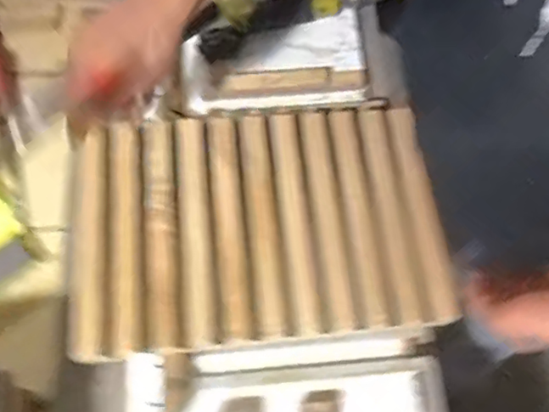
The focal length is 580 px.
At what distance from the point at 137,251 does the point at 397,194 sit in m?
0.263

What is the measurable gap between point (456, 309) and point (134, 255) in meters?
0.303

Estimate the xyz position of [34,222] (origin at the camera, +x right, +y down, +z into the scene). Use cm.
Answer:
(-25.3, 1.8, 62.5)

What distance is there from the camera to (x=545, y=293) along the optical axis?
425 millimetres

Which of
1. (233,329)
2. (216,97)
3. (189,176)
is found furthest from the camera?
(216,97)

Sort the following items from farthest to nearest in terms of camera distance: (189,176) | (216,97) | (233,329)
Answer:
(216,97) → (189,176) → (233,329)

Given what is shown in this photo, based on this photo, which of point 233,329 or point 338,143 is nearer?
point 233,329

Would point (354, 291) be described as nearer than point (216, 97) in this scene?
Yes

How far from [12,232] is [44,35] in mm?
259

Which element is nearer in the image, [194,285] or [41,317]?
[194,285]

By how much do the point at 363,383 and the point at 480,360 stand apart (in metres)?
0.423

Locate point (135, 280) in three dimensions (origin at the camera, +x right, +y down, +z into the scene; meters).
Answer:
(-0.125, 0.068, 0.527)

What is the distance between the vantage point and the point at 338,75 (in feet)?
2.194

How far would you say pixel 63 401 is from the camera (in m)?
0.544

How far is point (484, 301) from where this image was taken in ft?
1.522

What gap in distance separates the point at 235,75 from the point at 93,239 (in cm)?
25.1

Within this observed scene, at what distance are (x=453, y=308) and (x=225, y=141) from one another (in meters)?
0.279

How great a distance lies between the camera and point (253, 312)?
1.722ft

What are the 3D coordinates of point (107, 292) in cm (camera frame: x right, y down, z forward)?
(-14.9, 7.7, 52.2)

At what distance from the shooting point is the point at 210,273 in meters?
0.539

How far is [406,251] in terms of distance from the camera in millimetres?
561

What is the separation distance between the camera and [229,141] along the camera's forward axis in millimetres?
594

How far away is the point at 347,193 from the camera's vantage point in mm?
585
